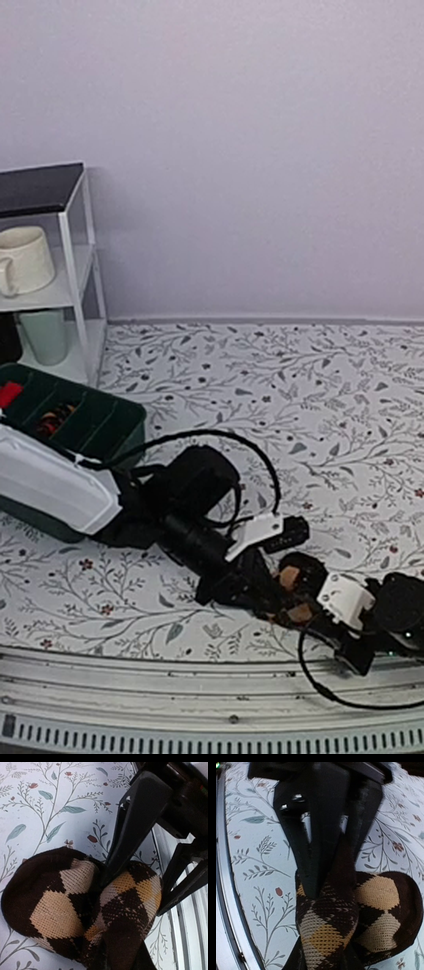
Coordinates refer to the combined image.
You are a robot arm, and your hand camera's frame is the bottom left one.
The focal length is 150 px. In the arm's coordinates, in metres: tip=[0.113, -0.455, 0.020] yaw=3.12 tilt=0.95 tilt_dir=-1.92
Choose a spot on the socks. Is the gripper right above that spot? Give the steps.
Socks: at (66, 910)
Where the gripper would land: (110, 937)
Error right in the image ≈ -0.038 m
Error up in the image ≈ 0.018 m
Image right, in the arm's axes = (cos(yaw), sin(yaw)) = (cos(3.12), sin(3.12)) = (-1.000, 0.022)
Image up, in the arm's axes = (-sin(yaw), cos(yaw)) = (-0.022, -1.000)
Move = error right × image right + error up × image up = -0.038 × (-1.000, 0.022) + 0.018 × (-0.022, -1.000) = (0.038, -0.019) m
Goal = tip + move = (0.113, -0.455) + (0.038, -0.019) = (0.151, -0.474) m
Distance to move = √(0.038² + (-0.019)²) = 0.042 m
Lined up (within 0.02 m)? 0.042 ≥ 0.02, so no
